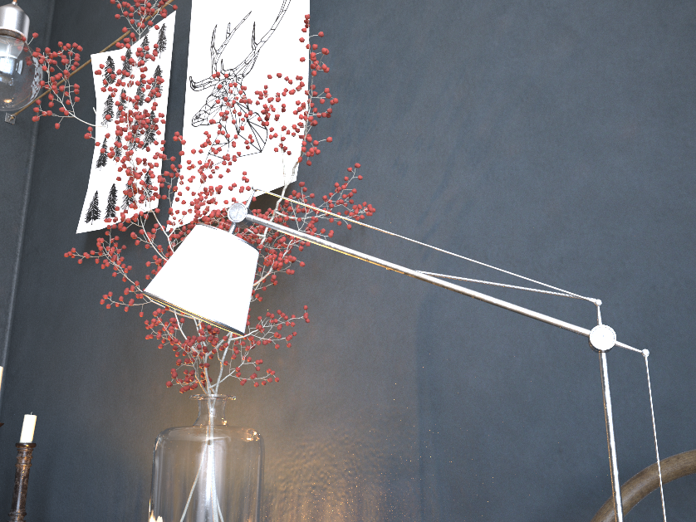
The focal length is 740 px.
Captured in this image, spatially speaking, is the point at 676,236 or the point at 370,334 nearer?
the point at 676,236

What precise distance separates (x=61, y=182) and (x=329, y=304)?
58.5 inches

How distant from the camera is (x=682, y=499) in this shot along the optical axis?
0.91 m

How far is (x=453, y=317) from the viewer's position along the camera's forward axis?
3.98ft

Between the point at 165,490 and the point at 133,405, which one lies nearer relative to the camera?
the point at 165,490

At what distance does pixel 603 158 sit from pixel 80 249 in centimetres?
172

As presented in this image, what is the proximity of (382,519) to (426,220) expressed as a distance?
51 cm

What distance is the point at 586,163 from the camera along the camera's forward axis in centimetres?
109

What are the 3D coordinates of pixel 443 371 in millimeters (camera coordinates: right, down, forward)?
(156, 181, 1208)

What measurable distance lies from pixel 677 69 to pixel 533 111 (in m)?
0.23

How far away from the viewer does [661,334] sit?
38.1 inches

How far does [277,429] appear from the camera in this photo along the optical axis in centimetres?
147

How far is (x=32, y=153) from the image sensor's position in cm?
276

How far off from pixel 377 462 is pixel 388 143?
0.59 meters

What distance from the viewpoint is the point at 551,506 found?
1.03 m

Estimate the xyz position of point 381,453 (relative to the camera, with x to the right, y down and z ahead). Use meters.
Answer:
(0.06, 0.33, 1.27)

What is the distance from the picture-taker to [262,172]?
1.49 m

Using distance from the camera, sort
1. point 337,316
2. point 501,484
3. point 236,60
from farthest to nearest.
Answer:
point 236,60, point 337,316, point 501,484

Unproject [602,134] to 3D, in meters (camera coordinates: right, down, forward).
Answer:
(0.38, -0.19, 1.09)

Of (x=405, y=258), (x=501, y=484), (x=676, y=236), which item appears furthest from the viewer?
(x=405, y=258)

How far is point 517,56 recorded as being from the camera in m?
1.23

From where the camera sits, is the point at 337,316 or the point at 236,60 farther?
the point at 236,60

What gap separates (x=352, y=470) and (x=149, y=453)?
693mm
